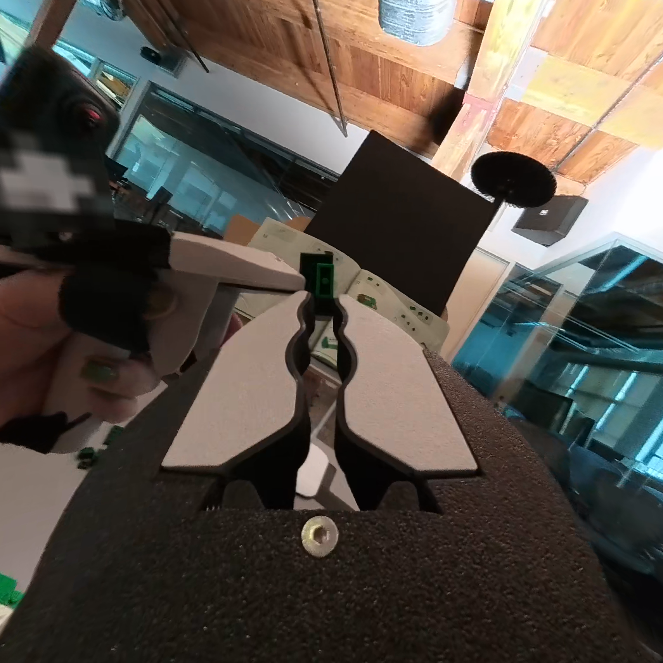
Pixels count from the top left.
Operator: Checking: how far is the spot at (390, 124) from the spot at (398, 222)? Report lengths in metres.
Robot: ~4.087 m
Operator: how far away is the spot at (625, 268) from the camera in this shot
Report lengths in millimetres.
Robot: Depth: 3125 mm.
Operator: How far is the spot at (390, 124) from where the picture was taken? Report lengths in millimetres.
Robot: About 3829 mm.
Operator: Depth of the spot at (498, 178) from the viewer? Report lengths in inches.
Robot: Approximately 61.4 in.
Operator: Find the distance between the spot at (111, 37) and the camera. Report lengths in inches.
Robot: It's about 183.5 in away.
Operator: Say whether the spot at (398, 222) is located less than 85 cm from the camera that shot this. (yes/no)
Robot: yes
